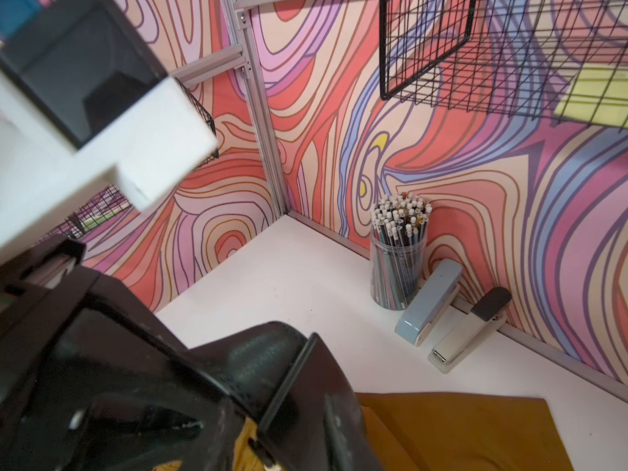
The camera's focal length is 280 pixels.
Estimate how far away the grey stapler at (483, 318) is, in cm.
41.6
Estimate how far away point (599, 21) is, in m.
0.258
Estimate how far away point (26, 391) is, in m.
0.074
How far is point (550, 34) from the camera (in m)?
0.285
